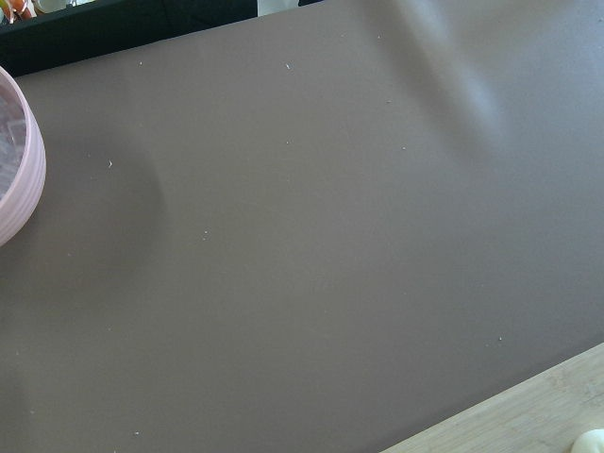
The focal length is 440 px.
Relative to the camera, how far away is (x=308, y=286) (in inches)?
16.42

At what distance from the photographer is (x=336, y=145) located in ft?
1.523

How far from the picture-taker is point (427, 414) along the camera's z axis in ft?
1.278

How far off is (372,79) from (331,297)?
25.0cm

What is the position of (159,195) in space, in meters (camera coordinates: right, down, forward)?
(-0.141, -0.033, 0.435)

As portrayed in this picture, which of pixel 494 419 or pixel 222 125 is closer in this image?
pixel 494 419

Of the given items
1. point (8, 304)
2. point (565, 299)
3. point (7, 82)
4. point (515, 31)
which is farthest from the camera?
point (515, 31)

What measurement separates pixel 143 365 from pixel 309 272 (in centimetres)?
16.9

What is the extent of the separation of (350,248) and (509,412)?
199 mm

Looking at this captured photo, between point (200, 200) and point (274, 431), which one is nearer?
point (274, 431)

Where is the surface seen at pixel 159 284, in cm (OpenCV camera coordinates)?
(-13.3, 5.2, 40.8)

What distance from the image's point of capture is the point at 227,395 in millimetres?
383

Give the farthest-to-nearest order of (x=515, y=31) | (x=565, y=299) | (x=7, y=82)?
1. (x=515, y=31)
2. (x=565, y=299)
3. (x=7, y=82)

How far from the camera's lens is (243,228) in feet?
1.411

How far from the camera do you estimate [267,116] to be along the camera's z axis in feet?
1.540

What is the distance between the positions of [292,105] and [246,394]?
0.297m

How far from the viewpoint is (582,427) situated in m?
0.378

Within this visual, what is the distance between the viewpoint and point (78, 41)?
1.502ft

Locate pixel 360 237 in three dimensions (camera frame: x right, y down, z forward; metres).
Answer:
(0.058, 0.008, 0.436)

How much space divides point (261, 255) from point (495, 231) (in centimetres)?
23.8

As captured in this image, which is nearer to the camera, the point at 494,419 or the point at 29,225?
the point at 494,419

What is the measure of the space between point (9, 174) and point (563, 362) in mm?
514

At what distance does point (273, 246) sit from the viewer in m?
0.426
